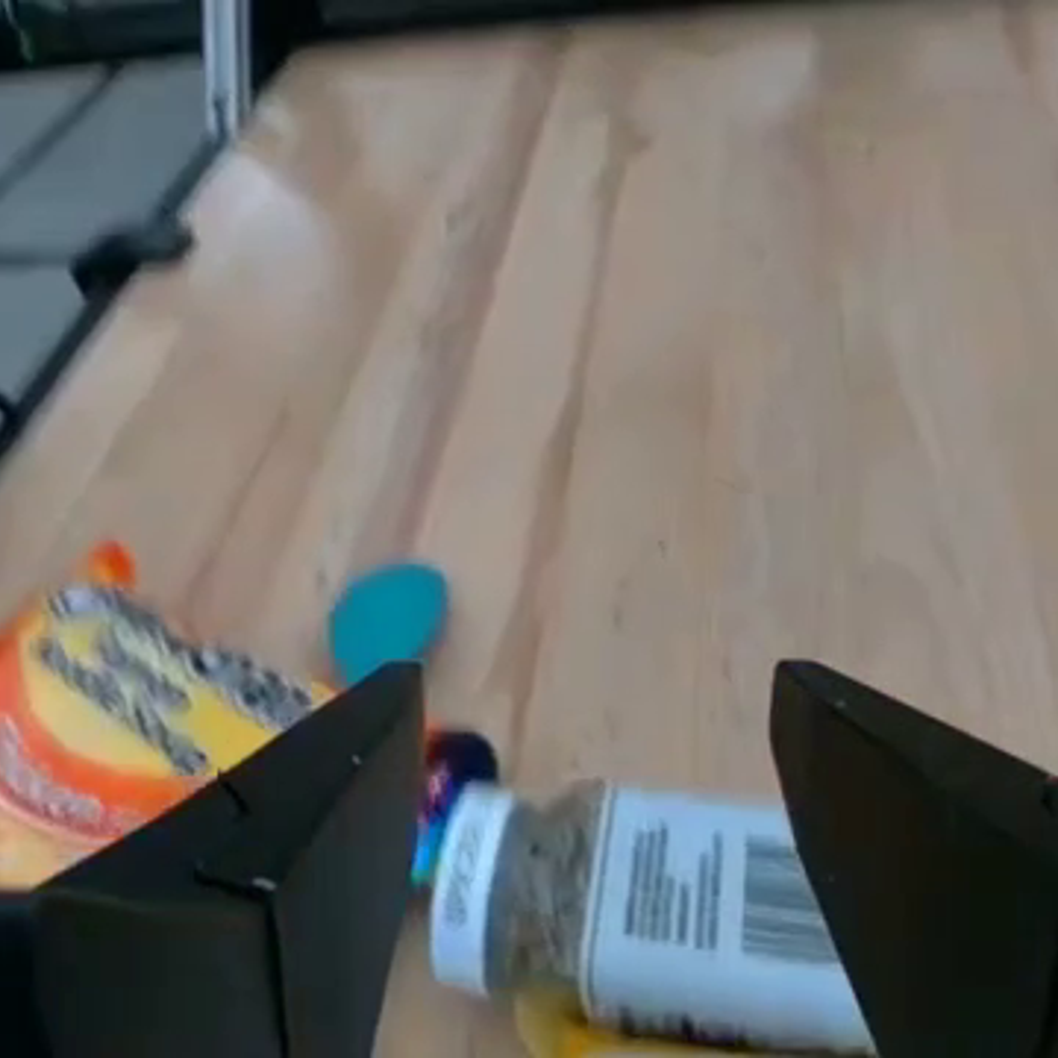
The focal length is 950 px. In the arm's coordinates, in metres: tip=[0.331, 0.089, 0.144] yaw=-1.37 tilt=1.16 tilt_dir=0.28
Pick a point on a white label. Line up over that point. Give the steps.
White label: pixel (653, 894)
Spot straight below the gripper: (657, 1005)
Gap right in the picture ≈ 0.002 m
Gap up in the picture ≈ 0.019 m
Picture right, in the arm's axes = (cos(yaw), sin(yaw)) = (cos(-1.37), sin(-1.37)) = (0.199, -0.980)
Picture up, in the arm's axes = (-sin(yaw), cos(yaw)) = (0.980, 0.199)
Move = gap right · picture right + gap up · picture up = 0.002 · (0.199, -0.980) + 0.019 · (0.980, 0.199) = (0.019, 0.002) m
New position = tip + move = (0.331, 0.089) + (0.019, 0.002) = (0.350, 0.091) m
Distance to move = √(0.019² + 0.002²) = 0.019 m
Lined up before the move (within 0.02 m)? 0.019 < 0.02, so yes
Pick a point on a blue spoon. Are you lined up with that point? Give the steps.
Blue spoon: pixel (389, 615)
Spot straight below the gripper: (657, 1005)
Gap right in the picture ≈ -0.069 m
Gap up in the picture ≈ 0.123 m
Picture right, in the arm's axes = (cos(yaw), sin(yaw)) = (cos(-1.37), sin(-1.37)) = (0.199, -0.980)
Picture up, in the arm's axes = (-sin(yaw), cos(yaw)) = (0.980, 0.199)
Move = gap right · picture right + gap up · picture up = -0.069 · (0.199, -0.980) + 0.123 · (0.980, 0.199) = (0.107, 0.092) m
New position = tip + move = (0.331, 0.089) + (0.107, 0.092) = (0.438, 0.181) m
Distance to move = √(0.107² + 0.092²) = 0.141 m
Lined up (within 0.02 m)? 0.141 ≥ 0.02, so no
